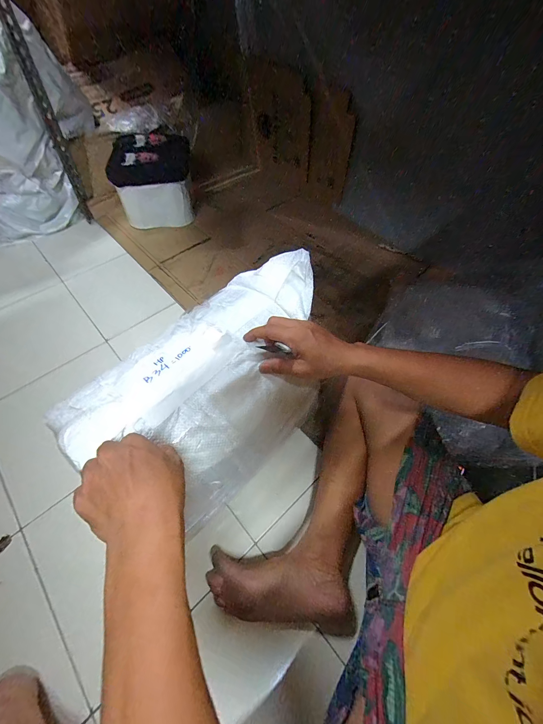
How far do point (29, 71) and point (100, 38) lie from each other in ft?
1.268

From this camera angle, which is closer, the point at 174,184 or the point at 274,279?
the point at 274,279

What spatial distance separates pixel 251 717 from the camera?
395 millimetres

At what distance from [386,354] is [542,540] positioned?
0.227 m

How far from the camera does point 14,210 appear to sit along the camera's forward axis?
0.904 m

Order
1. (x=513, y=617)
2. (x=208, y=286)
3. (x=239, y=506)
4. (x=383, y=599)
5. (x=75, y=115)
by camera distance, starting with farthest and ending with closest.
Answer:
(x=75, y=115)
(x=208, y=286)
(x=239, y=506)
(x=383, y=599)
(x=513, y=617)

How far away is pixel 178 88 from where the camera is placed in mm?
1013

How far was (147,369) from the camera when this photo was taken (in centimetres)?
38.1

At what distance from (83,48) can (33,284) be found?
0.887 m

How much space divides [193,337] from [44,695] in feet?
1.781

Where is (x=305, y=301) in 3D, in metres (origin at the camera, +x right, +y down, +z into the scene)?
(0.052, -0.094, 0.443)

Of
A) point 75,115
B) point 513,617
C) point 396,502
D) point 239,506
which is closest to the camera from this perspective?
point 513,617

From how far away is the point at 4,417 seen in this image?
24.62 inches

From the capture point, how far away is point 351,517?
1.573ft

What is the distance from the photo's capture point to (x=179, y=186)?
90.9 centimetres

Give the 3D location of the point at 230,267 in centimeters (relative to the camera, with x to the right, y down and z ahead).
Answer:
(-12.1, -28.1, 84.4)

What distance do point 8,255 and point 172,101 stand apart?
0.811 m

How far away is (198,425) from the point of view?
0.348 m

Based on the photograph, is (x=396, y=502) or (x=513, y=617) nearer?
(x=513, y=617)

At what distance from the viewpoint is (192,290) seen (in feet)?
2.753

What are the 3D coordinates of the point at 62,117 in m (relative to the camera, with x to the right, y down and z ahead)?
(-0.648, -0.760, 0.880)

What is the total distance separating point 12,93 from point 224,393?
1032mm

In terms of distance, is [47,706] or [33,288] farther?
[33,288]
